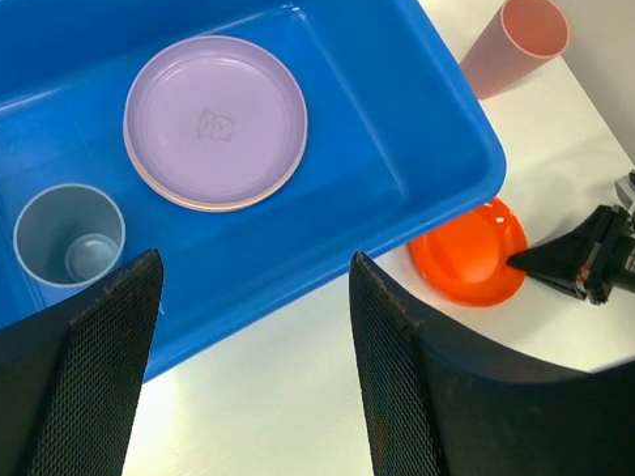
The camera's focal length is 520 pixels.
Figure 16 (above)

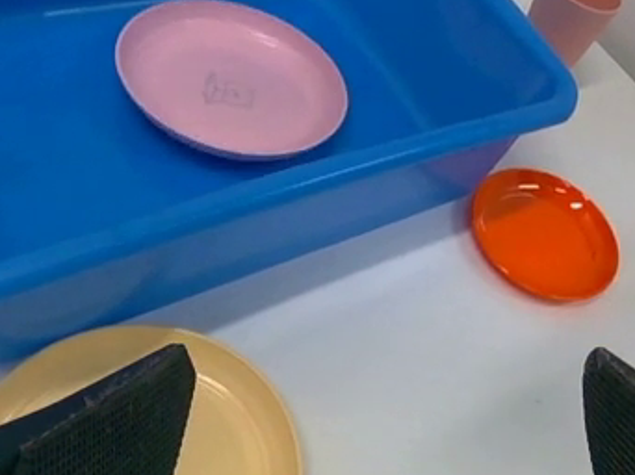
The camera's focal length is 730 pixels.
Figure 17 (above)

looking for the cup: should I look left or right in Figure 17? Right.
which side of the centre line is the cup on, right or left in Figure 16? Left.
